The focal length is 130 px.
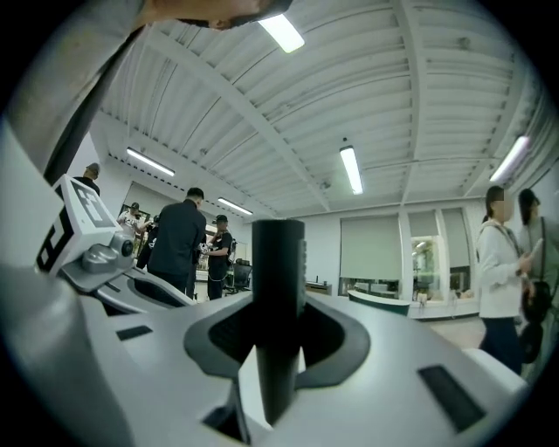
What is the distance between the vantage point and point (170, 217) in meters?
0.906

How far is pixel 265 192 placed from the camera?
3.352 meters

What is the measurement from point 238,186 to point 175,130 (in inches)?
73.43

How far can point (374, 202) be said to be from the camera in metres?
2.772

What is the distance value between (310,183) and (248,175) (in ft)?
4.392

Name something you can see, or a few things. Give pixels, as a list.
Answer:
- black shower handle [277, 278]

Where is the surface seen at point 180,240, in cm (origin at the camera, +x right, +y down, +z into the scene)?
(-81.4, 11.3, 92.6)

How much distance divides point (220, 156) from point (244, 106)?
1225 mm

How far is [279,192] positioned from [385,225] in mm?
2817

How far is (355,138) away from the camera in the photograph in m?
1.519

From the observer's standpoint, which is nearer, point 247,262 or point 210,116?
point 210,116

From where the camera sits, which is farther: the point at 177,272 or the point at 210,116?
the point at 210,116

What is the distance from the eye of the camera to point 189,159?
7.476 feet

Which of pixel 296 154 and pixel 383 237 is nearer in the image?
pixel 296 154

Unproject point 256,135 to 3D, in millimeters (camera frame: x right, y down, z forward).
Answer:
(-355, -1384, 1749)

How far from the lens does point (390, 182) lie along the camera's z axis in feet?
7.101

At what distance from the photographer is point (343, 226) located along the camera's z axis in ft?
11.017

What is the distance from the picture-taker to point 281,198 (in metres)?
3.547
